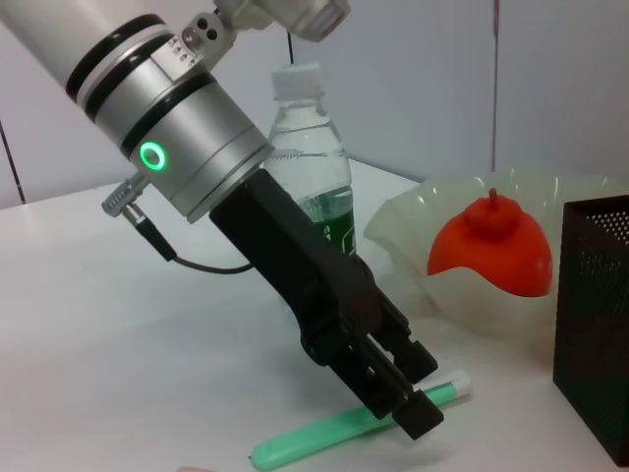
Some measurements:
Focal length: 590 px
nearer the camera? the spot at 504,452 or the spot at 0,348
the spot at 504,452

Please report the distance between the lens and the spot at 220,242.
59.2 centimetres

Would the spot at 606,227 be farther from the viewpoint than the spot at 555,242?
no

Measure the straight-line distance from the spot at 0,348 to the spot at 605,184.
47.8 centimetres

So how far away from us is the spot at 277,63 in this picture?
88.3 centimetres

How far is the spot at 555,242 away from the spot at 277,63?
54.0 centimetres

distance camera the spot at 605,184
47.5 centimetres

